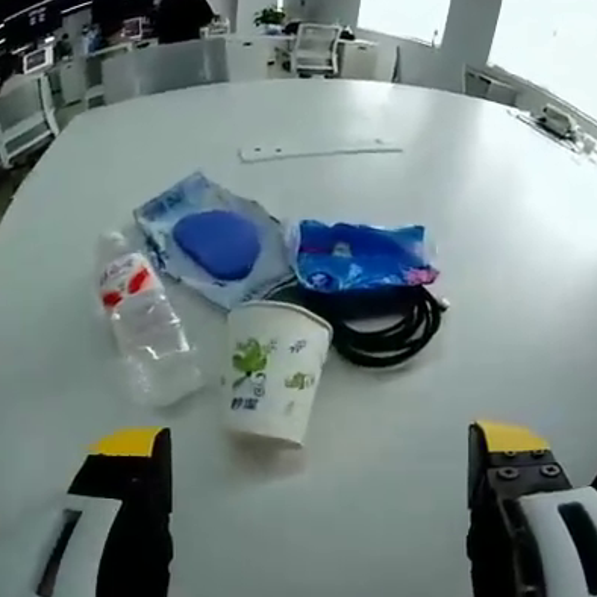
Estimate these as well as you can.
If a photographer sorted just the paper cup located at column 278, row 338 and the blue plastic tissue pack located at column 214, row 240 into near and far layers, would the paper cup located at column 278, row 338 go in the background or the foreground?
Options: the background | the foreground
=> the foreground
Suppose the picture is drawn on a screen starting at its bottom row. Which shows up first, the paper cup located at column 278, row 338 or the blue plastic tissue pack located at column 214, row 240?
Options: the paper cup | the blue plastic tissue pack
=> the paper cup
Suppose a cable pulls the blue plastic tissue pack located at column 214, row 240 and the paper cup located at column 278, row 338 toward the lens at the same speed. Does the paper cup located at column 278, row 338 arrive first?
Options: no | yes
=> yes
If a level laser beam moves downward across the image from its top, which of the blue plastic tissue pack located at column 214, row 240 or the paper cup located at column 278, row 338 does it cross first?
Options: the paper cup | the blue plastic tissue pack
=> the blue plastic tissue pack
